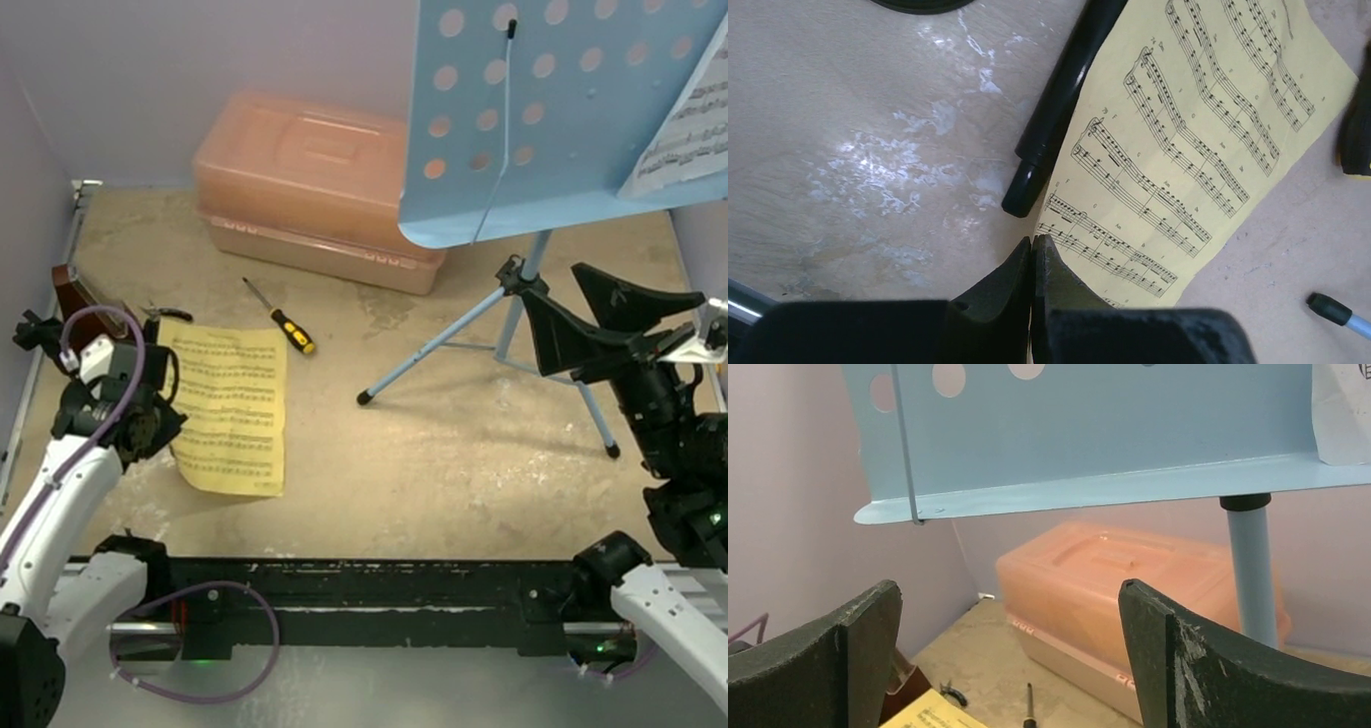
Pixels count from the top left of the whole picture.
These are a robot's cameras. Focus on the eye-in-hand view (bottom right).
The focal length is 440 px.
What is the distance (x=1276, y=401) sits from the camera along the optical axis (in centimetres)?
17.5

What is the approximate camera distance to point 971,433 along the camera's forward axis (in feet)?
0.727

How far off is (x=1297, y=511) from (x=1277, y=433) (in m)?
0.530

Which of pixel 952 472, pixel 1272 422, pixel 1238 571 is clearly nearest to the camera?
pixel 1272 422

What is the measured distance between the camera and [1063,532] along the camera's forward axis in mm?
810

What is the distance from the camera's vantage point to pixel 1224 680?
8.0cm

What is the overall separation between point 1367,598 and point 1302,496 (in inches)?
6.62

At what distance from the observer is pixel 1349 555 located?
629 millimetres

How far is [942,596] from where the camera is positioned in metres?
1.076

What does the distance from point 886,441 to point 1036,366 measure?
9.7 centimetres

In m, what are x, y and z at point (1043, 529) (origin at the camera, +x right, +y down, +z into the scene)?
(-0.015, -0.033, 0.931)

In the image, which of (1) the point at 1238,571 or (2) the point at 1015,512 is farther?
(1) the point at 1238,571

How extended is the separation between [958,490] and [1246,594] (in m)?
0.170

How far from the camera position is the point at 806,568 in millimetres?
806

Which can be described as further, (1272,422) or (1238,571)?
(1238,571)

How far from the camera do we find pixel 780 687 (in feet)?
0.230

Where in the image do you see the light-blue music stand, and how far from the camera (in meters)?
(1105, 424), 0.199 meters

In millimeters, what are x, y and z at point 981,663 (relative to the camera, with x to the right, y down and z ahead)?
(-137, 233, 870)
